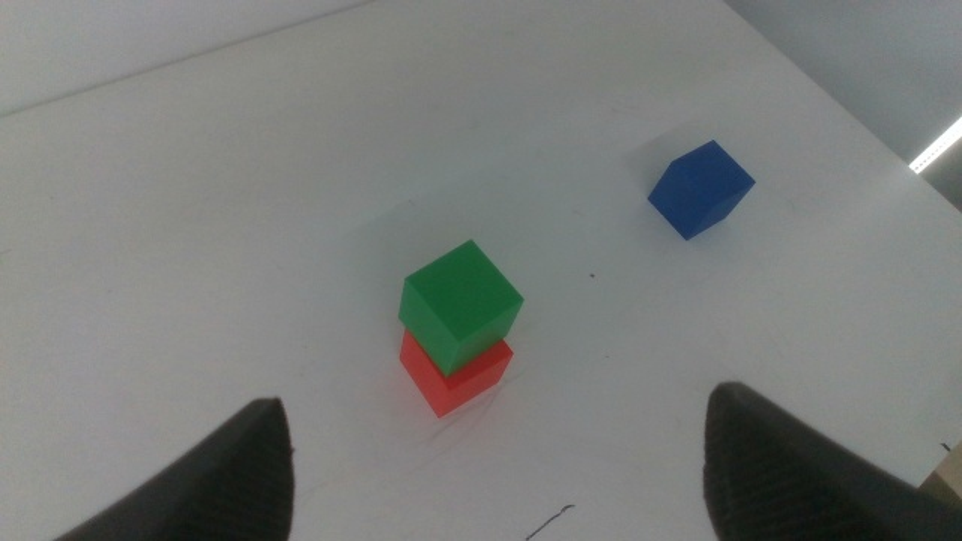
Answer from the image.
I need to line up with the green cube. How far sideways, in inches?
0.6 inches to the left
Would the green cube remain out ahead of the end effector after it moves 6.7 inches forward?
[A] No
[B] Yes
B
